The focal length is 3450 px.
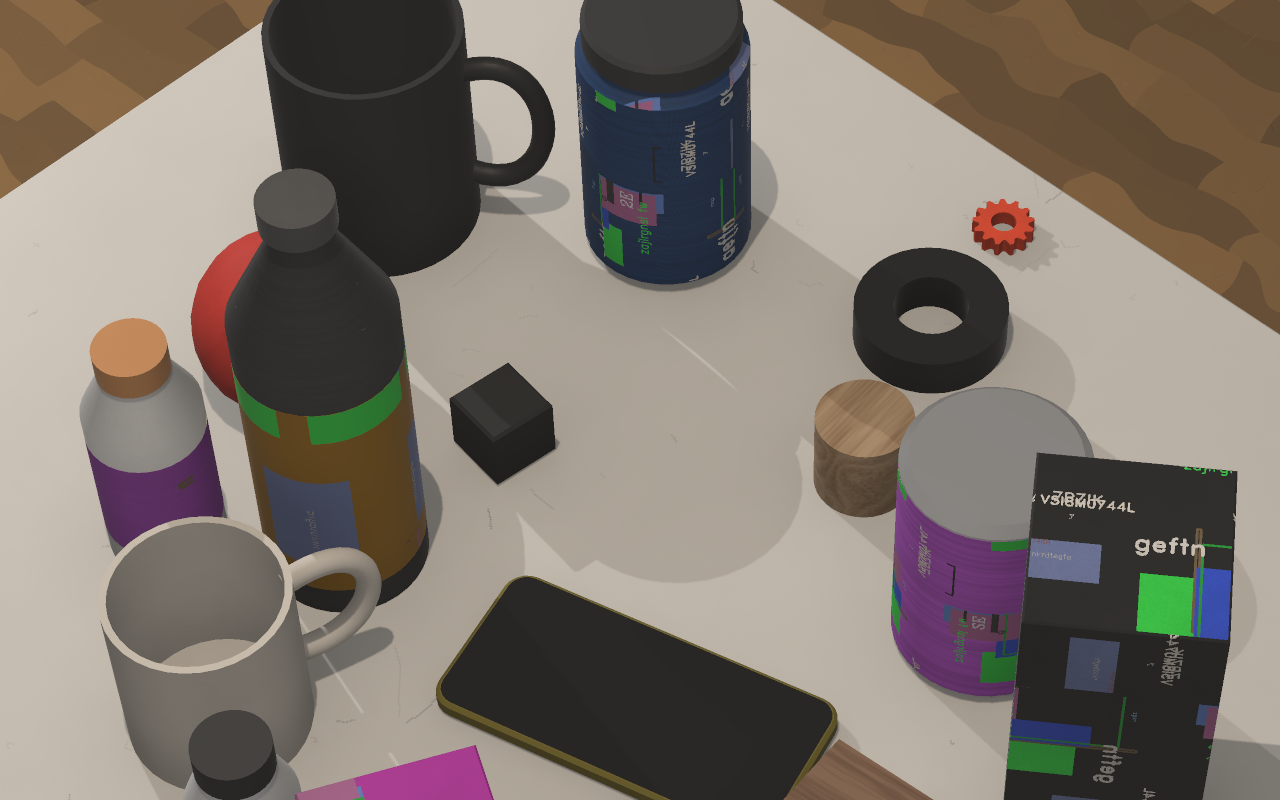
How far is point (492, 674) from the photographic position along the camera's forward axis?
1365 millimetres

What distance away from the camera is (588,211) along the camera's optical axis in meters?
1.495

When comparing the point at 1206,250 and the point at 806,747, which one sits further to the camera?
the point at 1206,250

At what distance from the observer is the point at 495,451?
4.654 ft

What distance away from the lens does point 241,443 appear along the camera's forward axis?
1455 millimetres

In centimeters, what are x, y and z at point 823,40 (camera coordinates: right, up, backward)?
(8.5, 16.6, -159.8)

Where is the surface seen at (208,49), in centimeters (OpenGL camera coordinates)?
(-33.1, 26.9, -265.1)

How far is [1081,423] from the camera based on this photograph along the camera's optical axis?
4.753 ft

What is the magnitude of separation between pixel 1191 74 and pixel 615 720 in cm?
137.5

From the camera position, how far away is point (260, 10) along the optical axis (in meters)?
2.677

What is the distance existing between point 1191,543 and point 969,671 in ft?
0.627

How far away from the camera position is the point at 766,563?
140.7cm

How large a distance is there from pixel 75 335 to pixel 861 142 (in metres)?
0.360

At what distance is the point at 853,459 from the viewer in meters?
1.392

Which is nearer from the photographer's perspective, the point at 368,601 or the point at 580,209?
the point at 368,601

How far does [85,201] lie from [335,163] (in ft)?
0.487

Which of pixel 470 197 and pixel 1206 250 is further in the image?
pixel 1206 250
